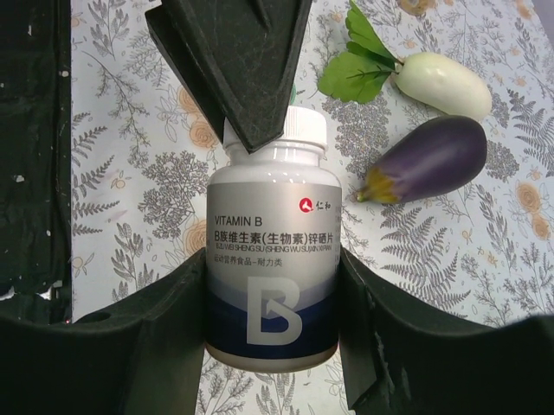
To pick up the white pill bottle @ (275,203), how wide is it across? Answer in mm. A rough figure will do.
roughly 46 millimetres
How much distance separates the camera from the white pill bottle @ (275,203)? Answer in mm. A rough figure will do.
roughly 105 millimetres
How long is the white pill bottle @ (275,203) at its longest point? Answer in mm. A rough figure will do.
roughly 74 millimetres
